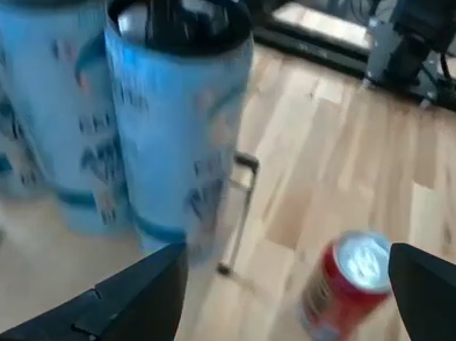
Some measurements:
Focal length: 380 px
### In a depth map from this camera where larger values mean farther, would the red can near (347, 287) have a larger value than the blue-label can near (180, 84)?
yes

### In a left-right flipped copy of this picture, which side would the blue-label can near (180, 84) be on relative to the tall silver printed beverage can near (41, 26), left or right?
left

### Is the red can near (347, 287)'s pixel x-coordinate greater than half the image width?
yes

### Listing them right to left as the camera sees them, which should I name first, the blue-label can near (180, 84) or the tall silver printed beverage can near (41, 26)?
the blue-label can

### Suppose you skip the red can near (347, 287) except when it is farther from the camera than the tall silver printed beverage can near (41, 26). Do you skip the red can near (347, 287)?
no

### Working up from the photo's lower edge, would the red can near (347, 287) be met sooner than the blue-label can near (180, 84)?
yes

